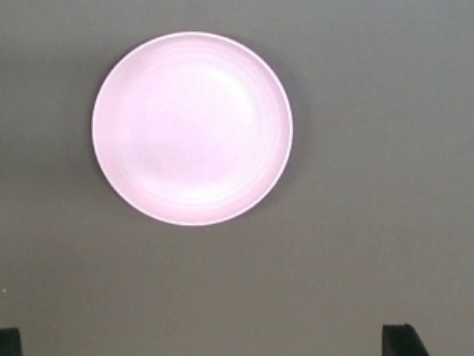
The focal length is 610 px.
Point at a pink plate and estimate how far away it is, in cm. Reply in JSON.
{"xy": [192, 114], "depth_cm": 61.7}
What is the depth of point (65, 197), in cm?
63.9
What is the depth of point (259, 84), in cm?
60.8
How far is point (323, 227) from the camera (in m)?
0.66
